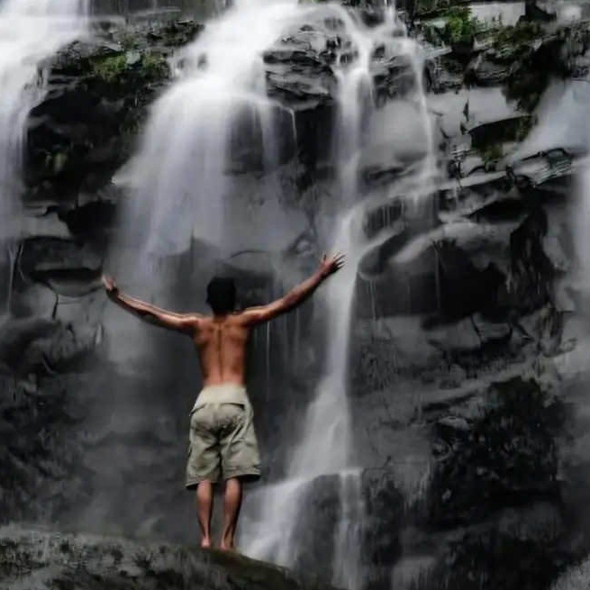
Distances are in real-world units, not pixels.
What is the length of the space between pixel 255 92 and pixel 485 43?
211cm

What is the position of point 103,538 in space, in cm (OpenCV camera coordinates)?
(-84, 106, 464)

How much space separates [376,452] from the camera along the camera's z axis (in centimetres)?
760

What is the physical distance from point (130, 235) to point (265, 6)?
4.49 meters

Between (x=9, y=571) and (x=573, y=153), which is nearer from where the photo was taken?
(x=9, y=571)

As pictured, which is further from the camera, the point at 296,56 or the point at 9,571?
the point at 296,56

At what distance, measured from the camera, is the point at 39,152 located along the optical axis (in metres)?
9.46

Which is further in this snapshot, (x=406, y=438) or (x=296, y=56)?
(x=296, y=56)

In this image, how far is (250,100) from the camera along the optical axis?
9.29 meters

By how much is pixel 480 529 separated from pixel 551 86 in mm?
3980

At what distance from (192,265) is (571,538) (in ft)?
11.5

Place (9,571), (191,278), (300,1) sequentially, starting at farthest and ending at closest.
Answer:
(300,1) > (191,278) > (9,571)

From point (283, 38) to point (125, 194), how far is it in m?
2.25

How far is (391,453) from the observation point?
24.9ft

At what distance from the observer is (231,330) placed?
5865 mm

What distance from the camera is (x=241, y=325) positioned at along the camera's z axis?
588cm

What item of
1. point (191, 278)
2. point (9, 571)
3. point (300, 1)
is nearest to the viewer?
point (9, 571)

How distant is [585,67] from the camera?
9.34 metres

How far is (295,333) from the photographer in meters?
8.18

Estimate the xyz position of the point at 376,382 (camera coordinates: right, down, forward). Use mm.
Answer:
(596, 642, 7896)

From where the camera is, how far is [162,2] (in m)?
12.7

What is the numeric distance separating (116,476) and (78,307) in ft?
4.87

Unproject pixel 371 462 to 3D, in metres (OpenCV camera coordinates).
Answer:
(0.54, 1.18, 7.56)
